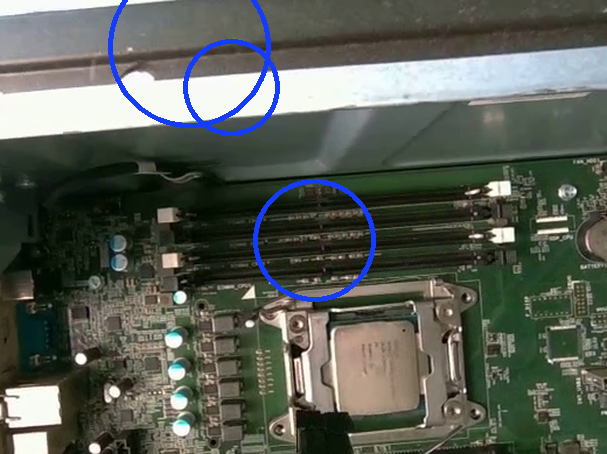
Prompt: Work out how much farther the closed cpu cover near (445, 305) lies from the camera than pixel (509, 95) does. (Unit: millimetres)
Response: 141 millimeters

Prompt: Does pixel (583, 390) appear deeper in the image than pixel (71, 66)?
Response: Yes

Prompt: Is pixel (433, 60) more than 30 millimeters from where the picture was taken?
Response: Yes

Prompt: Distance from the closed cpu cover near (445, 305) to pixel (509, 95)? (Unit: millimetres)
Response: 156 millimeters

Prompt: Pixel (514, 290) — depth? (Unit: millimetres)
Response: 222 millimeters

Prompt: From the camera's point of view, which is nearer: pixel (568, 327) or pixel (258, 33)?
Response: Pixel (258, 33)

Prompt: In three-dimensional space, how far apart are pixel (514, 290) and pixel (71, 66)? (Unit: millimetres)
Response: 212 millimeters

